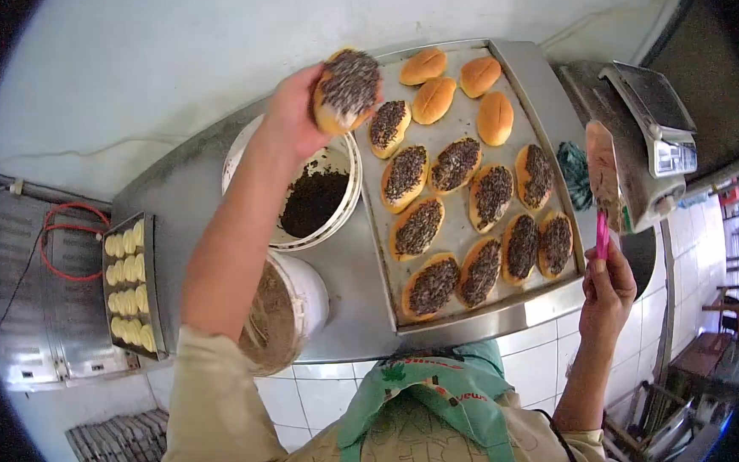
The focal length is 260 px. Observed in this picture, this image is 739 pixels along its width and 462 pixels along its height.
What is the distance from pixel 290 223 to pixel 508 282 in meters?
0.441

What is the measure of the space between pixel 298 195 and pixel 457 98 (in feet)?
1.333

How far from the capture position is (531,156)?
0.418 m

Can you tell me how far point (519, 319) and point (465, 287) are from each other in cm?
15.7

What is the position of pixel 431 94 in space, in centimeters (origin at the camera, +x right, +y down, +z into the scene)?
(12.5, -28.0, 47.2)

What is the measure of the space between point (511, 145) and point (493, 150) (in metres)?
0.047

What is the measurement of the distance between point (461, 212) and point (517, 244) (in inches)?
4.78

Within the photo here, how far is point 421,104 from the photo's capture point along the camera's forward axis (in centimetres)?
48.1

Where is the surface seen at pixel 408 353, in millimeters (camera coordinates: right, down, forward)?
(74, 235, 460)

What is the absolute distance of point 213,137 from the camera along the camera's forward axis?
64.1 centimetres

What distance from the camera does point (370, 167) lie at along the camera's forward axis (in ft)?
1.709

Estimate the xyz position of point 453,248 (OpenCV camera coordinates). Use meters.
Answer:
(0.156, 0.032, 0.469)

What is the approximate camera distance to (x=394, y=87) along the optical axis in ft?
1.774

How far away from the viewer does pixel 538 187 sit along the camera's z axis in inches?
16.15

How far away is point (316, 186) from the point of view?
527 millimetres

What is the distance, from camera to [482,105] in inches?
18.14

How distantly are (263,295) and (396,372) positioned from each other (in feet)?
1.069

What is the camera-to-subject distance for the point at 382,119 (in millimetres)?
485
